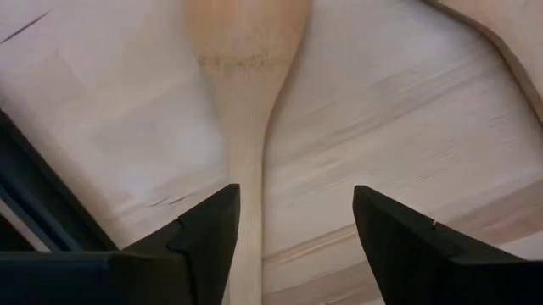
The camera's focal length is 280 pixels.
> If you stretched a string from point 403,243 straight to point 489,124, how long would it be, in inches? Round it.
5 in.
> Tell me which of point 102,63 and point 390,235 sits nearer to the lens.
Point 390,235.
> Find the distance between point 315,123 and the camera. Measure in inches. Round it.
6 in.
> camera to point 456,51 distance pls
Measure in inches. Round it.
6 in.
